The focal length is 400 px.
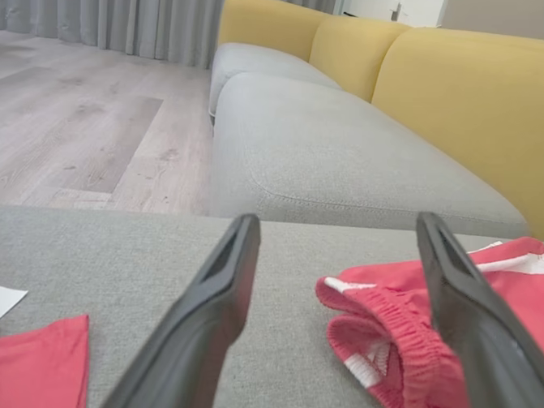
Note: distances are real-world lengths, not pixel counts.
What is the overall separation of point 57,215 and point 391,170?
0.517m

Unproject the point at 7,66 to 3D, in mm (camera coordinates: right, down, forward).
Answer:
(-1355, -715, 2221)

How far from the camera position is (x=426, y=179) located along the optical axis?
69.9 centimetres

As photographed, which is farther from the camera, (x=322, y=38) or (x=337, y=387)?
(x=322, y=38)

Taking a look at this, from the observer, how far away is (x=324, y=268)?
1.113 feet

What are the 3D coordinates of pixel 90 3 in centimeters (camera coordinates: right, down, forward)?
(-135.6, -151.2, 315.0)

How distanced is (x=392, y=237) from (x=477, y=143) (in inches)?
25.42

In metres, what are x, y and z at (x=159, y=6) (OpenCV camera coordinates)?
(-0.871, -1.548, 3.208)

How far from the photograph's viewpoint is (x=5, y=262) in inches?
11.49

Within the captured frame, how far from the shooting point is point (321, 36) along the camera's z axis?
7.932 ft

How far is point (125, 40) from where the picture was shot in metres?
3.287

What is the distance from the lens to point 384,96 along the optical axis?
150.2 centimetres

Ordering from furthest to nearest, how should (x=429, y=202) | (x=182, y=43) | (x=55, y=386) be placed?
(x=182, y=43)
(x=429, y=202)
(x=55, y=386)

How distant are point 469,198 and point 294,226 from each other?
0.434 m

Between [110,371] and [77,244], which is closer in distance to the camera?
[110,371]

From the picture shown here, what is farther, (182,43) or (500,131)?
(182,43)

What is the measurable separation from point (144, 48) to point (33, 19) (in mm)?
778

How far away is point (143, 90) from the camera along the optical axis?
91.99 inches

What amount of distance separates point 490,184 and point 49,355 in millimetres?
902

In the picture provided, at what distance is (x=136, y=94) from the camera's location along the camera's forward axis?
2242mm

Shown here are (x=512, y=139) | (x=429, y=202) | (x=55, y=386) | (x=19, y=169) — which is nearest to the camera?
(x=55, y=386)

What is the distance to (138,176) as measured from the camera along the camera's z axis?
1.329m

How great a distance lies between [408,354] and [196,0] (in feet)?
11.620
